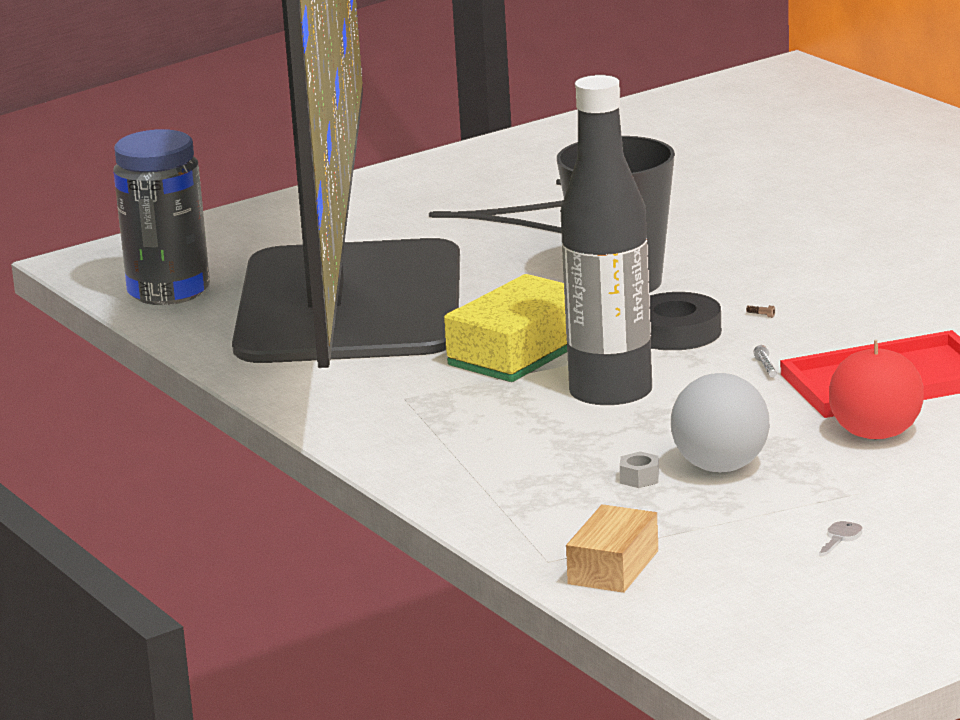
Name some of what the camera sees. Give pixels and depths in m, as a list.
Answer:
- bolt (763, 357): 2.230 m
- sponge (509, 329): 2.220 m

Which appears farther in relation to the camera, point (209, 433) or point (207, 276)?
point (209, 433)

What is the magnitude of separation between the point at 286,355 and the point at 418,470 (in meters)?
0.223

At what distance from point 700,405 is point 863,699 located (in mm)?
314

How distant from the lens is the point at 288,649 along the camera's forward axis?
3322mm

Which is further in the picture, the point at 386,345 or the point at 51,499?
the point at 51,499

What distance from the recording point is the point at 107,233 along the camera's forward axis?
14.841 feet

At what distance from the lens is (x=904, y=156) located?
2.625 meters

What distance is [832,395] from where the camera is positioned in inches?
82.61

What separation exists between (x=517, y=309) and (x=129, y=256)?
13.29 inches

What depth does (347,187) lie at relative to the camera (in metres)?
2.361

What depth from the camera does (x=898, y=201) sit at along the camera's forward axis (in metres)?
2.527

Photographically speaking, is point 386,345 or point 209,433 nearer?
point 386,345

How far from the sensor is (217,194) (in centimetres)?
465.0

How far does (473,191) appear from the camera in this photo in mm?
2607

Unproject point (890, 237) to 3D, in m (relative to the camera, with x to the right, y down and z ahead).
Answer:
(0.327, -0.098, 2.455)

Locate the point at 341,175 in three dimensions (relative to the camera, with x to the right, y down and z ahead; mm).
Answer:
(-104, -138, 2301)

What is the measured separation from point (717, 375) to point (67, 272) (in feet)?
2.159
